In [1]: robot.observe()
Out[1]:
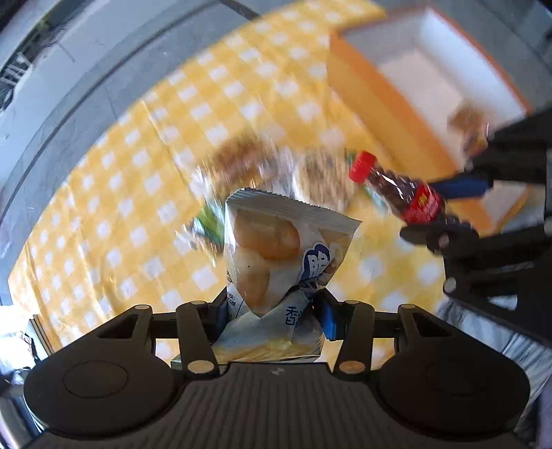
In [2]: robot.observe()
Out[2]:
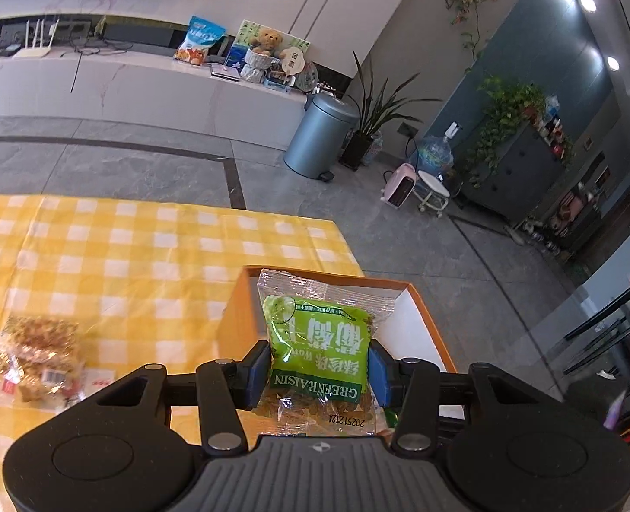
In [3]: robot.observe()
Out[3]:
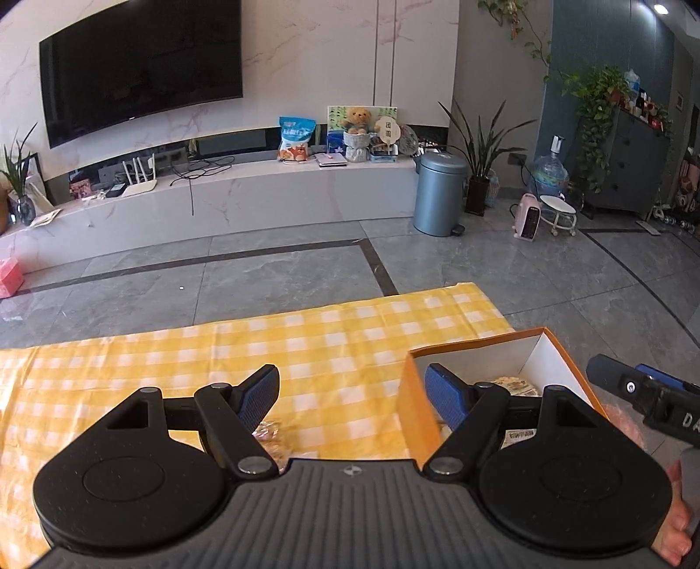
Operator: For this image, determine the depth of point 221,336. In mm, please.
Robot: ~519 millimetres
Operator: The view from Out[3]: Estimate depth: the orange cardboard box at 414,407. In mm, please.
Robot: ~346 millimetres
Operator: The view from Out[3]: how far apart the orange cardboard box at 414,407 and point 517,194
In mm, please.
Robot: ~2296 millimetres
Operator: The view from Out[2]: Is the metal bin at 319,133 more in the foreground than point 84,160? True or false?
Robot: false
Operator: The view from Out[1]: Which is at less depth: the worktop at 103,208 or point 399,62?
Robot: point 399,62
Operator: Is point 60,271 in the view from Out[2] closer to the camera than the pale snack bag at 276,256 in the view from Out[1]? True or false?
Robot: false
